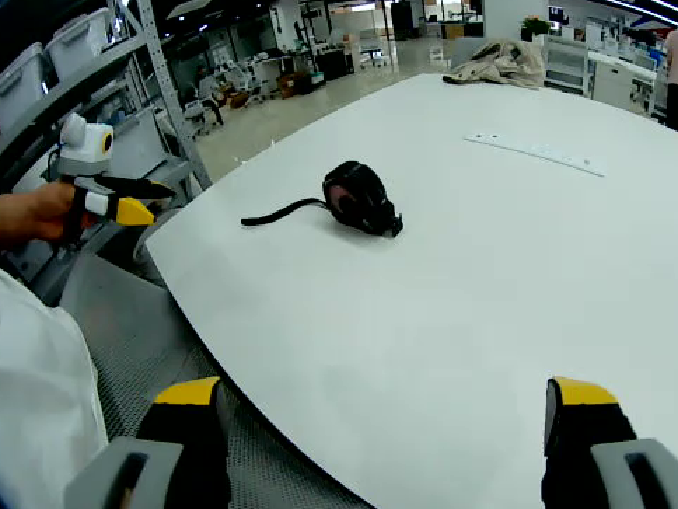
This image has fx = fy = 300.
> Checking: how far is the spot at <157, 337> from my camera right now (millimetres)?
roughly 345 mm
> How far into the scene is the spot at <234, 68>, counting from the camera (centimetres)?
roughly 438.6 cm
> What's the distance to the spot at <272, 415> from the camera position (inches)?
roughly 9.8 in
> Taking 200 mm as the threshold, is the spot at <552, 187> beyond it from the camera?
yes
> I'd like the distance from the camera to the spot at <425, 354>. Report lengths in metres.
roughly 0.256 m
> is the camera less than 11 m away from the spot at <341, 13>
yes
